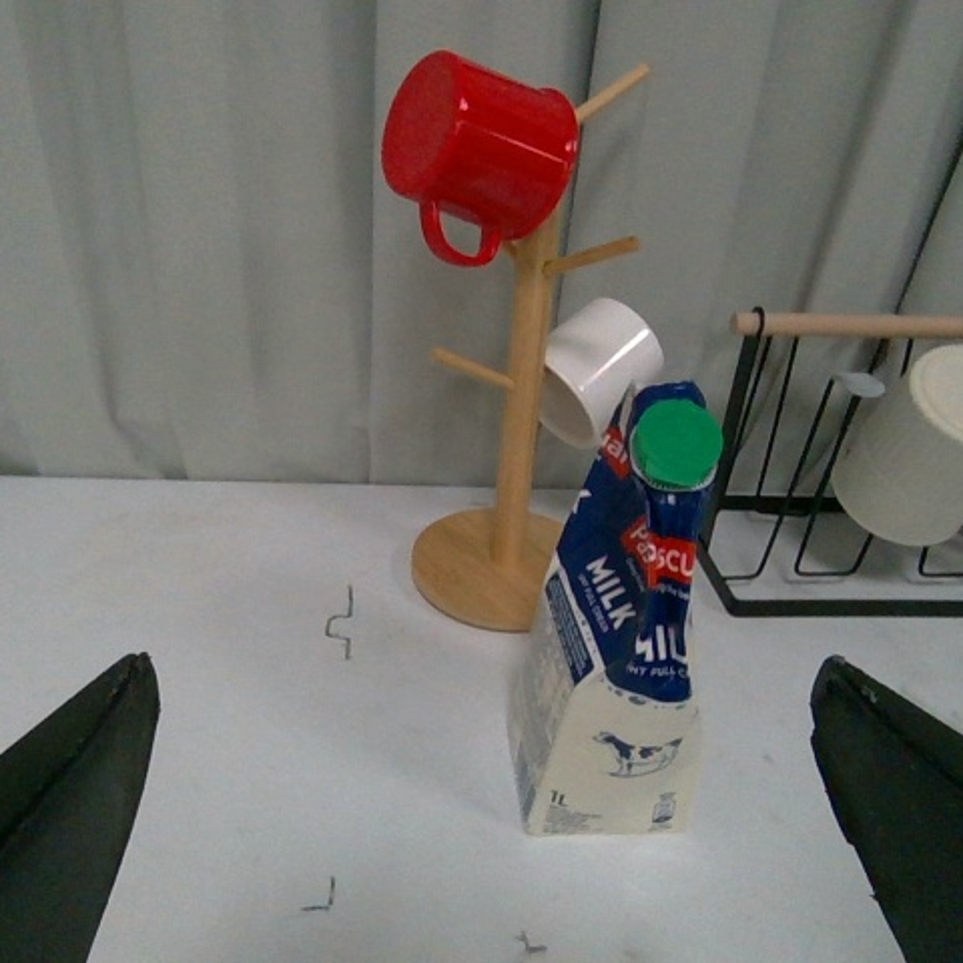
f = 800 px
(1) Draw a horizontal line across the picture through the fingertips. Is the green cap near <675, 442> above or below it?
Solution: above
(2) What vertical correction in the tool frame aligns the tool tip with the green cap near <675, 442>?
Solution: down by 54 mm
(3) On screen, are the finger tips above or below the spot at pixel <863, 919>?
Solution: above
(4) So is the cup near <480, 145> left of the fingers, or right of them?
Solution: right
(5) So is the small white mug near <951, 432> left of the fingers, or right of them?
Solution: right
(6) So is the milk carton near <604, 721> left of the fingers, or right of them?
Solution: right
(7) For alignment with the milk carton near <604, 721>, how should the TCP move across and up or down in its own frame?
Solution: right by 74 mm, then down by 168 mm
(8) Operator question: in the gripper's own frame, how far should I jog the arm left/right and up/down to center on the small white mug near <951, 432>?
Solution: right by 280 mm, then down by 109 mm
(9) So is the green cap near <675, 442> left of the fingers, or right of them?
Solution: right
